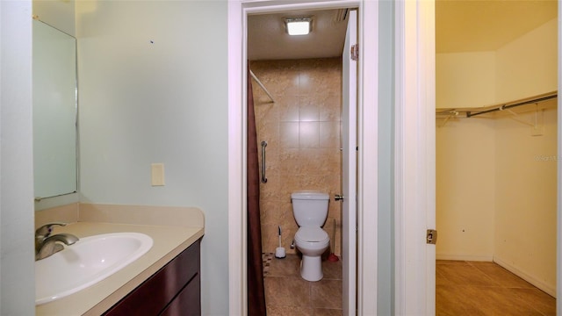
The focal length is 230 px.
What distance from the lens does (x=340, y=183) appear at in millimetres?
2674

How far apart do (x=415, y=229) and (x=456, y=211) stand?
210 centimetres

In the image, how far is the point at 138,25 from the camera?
121 centimetres

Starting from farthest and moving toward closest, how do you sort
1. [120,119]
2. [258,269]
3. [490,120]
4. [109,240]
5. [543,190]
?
[490,120] > [543,190] > [258,269] > [120,119] > [109,240]

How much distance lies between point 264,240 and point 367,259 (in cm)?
189

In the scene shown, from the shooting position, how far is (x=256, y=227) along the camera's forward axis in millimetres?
1566

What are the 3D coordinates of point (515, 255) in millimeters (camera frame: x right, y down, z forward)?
(2260, 946, 2223)

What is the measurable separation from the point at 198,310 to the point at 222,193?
1.98ft

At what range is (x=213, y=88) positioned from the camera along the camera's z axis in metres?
1.17

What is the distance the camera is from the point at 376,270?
1058mm

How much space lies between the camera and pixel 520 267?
85.6 inches

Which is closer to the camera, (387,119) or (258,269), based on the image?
(387,119)

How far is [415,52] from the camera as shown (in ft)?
3.01

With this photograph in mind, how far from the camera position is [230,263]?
1.15 meters

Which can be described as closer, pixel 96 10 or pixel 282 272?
pixel 96 10

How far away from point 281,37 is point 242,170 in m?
1.58

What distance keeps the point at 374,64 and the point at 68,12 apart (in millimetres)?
1600

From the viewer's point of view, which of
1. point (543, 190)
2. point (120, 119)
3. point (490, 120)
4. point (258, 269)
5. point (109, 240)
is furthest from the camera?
point (490, 120)

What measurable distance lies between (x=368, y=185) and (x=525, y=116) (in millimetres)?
2111

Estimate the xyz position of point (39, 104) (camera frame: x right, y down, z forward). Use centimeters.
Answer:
(-115, -26, 109)

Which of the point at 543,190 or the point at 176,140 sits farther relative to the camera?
the point at 543,190

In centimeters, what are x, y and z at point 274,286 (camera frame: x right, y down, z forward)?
(-6, 118, 211)

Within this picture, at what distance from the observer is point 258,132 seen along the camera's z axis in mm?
2754
